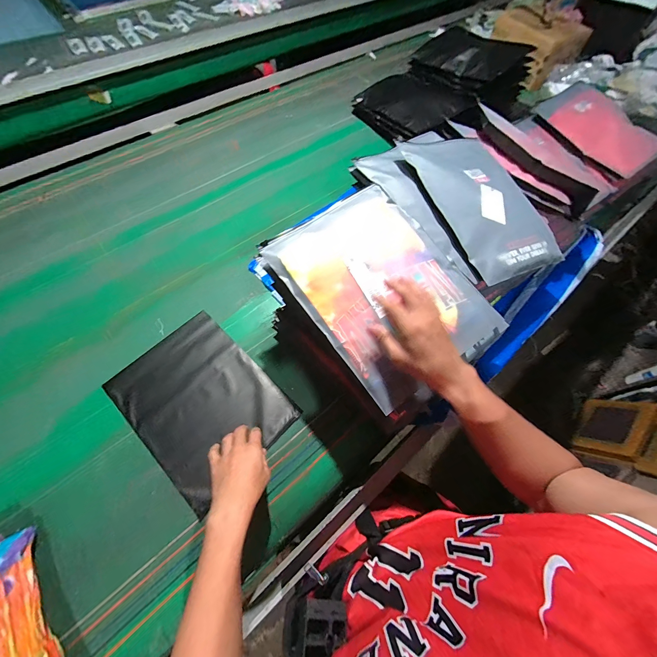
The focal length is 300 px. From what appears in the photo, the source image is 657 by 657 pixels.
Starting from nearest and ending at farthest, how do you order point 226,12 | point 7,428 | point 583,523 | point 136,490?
point 583,523
point 136,490
point 7,428
point 226,12

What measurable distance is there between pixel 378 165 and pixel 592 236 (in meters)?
0.672

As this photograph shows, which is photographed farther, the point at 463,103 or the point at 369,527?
the point at 463,103

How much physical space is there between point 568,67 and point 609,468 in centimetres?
159.7

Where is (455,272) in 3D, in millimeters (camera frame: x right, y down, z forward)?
(216, -95, 505)

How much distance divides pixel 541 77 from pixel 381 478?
61.55 inches

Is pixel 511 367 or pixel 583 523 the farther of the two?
pixel 511 367

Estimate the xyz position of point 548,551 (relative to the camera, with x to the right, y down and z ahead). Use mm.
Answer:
(177, 179, 238)

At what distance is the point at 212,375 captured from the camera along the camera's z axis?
645mm

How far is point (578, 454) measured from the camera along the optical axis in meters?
1.281

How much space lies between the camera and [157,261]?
2.976ft

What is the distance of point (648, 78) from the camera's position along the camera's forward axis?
4.001ft

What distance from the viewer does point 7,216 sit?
0.820m

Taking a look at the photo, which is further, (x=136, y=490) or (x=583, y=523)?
(x=136, y=490)

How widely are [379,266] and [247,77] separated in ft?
5.914

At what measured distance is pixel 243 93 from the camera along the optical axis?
1.188 m

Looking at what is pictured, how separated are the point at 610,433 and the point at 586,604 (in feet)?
5.694

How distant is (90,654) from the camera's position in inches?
16.83

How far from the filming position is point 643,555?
201mm

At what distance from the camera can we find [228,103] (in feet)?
3.948

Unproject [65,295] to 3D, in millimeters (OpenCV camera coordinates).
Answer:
(-681, -86, 767)

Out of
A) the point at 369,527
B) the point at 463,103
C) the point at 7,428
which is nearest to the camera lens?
the point at 369,527

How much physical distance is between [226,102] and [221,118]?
4.26 inches
